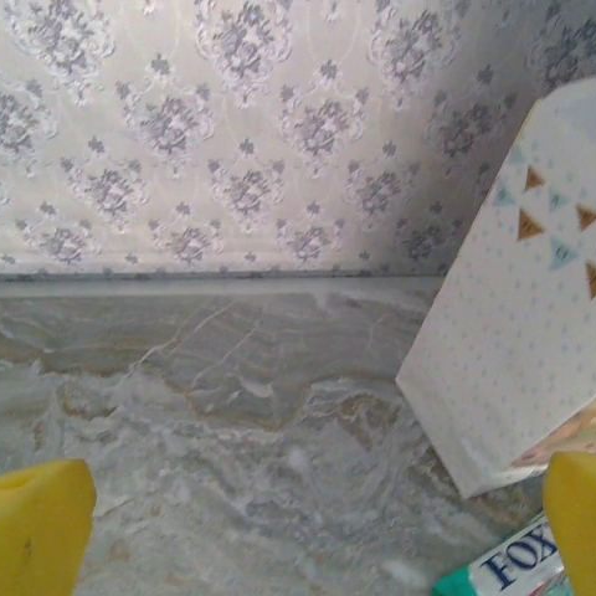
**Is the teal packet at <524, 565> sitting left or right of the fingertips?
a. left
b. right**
b

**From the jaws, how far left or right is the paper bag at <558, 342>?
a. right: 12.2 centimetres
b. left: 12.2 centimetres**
a

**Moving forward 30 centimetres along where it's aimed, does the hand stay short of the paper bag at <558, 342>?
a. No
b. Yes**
a

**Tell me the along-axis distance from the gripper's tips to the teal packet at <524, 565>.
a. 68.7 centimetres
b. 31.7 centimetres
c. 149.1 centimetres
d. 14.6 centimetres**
d

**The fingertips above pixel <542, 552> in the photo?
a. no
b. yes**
b

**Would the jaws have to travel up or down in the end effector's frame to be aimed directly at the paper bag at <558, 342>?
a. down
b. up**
a

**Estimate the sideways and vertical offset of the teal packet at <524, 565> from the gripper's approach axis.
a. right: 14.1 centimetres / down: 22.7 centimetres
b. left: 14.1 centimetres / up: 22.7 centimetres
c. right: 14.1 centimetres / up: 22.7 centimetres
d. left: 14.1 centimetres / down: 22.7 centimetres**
a

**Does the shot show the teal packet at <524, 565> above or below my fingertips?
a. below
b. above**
a

